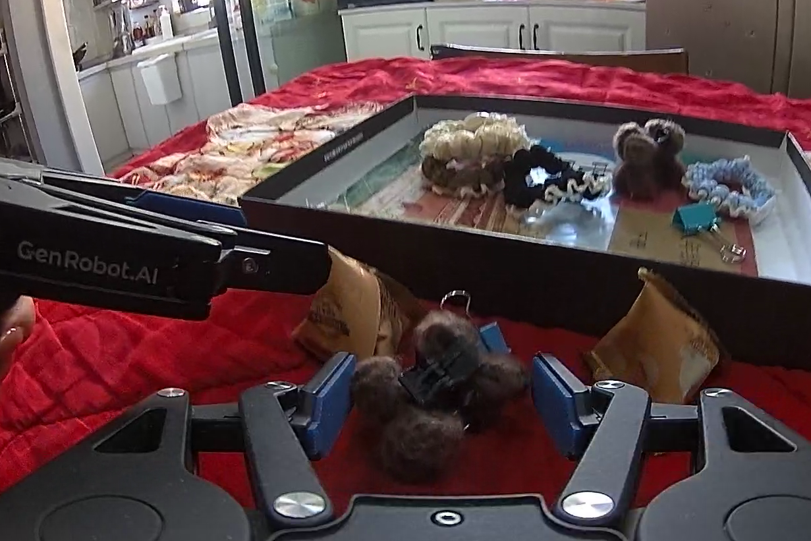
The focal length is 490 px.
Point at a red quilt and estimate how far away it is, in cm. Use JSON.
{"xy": [70, 382], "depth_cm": 19.0}
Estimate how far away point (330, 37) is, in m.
2.171
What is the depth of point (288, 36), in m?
1.965
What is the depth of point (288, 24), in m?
1.948
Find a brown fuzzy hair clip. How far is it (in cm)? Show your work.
Location: (457, 388)
Endpoints: (377, 440), (481, 341)
Span in the image = √((481 − 377)² + (440 − 341)²) = 144 px
Actual span ≈ 4.8 cm
Depth = focal length × actual span ÷ span in the image = 490 × 4.8 ÷ 144 = 16.3 cm
